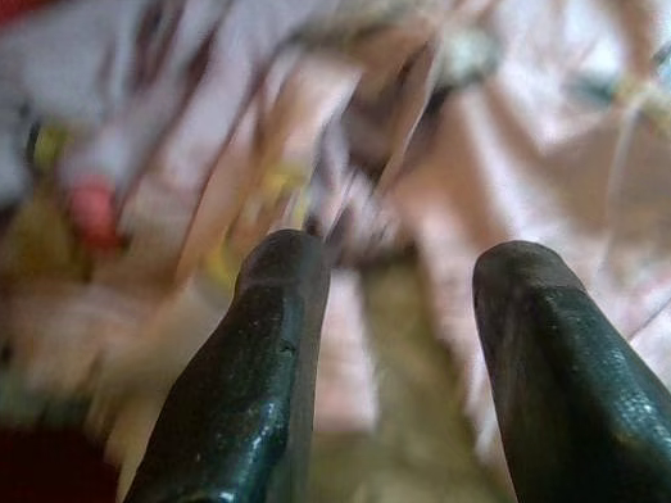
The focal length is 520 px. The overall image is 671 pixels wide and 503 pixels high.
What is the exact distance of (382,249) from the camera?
32.6 cm

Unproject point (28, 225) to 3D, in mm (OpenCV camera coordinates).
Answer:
(-157, -14, 268)

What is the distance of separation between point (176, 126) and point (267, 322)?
0.812 ft

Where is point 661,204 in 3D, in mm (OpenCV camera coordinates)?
(233, -33, 352)

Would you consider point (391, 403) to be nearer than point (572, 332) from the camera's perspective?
No

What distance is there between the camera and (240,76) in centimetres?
31.2

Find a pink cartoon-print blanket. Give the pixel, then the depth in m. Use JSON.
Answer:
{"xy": [517, 146], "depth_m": 0.338}

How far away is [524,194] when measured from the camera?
1.101ft

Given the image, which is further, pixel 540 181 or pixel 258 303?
pixel 540 181

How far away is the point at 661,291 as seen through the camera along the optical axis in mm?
348

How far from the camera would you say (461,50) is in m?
0.337

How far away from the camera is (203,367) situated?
6.4 centimetres

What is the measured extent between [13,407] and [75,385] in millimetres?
101

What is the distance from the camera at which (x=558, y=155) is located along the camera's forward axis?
341 millimetres

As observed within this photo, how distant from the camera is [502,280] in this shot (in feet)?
0.283

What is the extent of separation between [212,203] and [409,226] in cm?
13.0

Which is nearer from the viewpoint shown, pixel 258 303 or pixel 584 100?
pixel 258 303

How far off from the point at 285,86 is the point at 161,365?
167mm

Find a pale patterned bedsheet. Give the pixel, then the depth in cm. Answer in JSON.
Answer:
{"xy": [399, 442], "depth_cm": 31.4}
